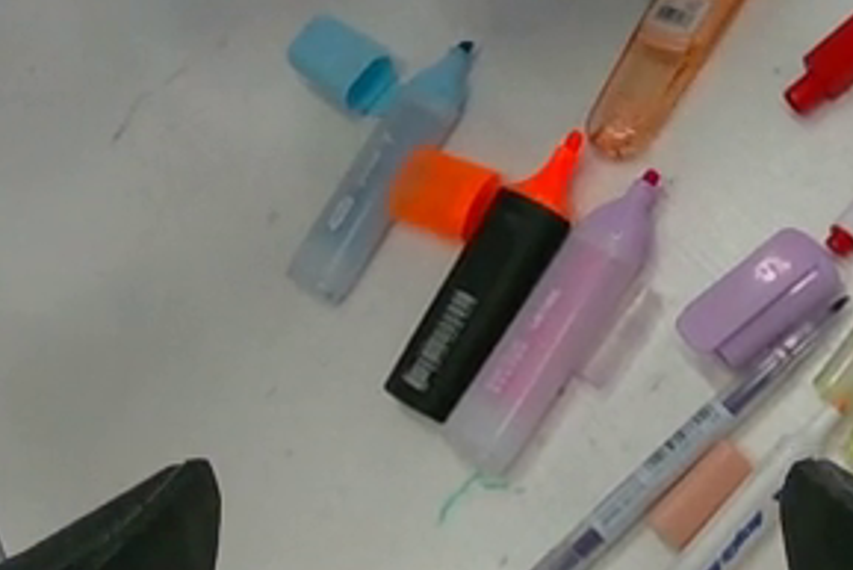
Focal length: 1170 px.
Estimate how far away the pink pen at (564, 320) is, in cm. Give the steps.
Actual size: about 10.2 cm
Endpoints: (472, 462), (657, 178)
Apparent size = sqrt((657 - 472)^2 + (462 - 178)^2) = 339 px
Depth = focal length * actual size / apparent size = 1170 * 10.2 / 339 = 35.2 cm
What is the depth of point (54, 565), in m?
0.101
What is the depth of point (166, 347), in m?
0.412
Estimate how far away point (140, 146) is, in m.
0.459
